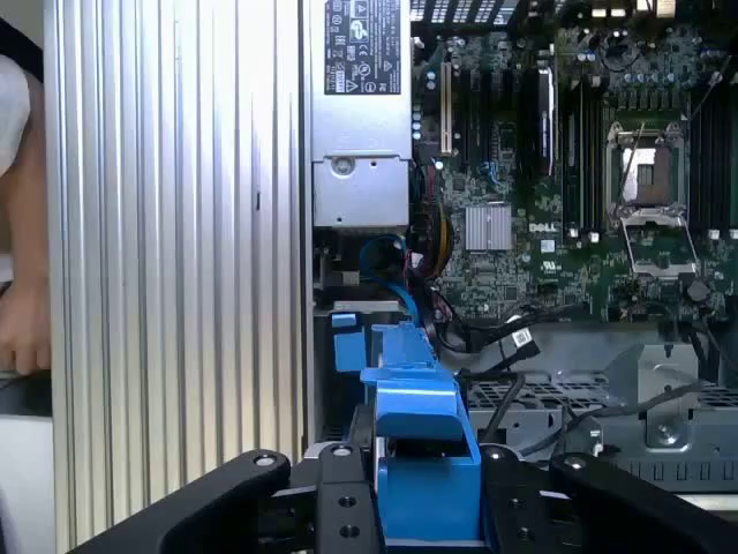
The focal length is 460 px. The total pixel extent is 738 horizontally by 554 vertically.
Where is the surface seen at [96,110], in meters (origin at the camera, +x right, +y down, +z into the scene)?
(-0.280, -0.176, 0.462)

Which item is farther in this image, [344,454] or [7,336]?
[7,336]

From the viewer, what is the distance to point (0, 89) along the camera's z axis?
1.504 feet

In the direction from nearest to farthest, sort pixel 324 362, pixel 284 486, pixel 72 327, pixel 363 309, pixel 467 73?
pixel 284 486 → pixel 363 309 → pixel 324 362 → pixel 467 73 → pixel 72 327

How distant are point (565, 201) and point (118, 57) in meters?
0.471

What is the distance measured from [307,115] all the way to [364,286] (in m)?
0.139

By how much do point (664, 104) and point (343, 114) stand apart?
13.19 inches

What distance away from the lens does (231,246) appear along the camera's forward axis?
0.465 meters

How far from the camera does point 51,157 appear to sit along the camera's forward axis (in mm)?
463

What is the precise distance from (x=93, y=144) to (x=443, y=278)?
0.380 metres

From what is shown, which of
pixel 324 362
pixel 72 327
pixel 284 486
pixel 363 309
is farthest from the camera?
pixel 72 327

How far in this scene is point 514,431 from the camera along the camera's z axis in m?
0.370

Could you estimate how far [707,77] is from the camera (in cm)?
43.1

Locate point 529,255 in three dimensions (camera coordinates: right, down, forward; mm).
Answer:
(154, -25, 438)

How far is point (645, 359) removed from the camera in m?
0.365

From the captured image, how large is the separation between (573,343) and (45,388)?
66.3cm

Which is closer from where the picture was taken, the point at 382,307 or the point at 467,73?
the point at 382,307

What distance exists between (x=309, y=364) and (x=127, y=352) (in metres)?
0.272

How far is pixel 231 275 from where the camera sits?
46.5cm

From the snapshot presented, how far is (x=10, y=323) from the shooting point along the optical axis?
498 millimetres

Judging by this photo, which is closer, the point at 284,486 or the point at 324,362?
the point at 284,486

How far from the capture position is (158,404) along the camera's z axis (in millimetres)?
468

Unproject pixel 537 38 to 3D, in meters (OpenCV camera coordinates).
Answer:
(0.158, -0.228, 0.423)
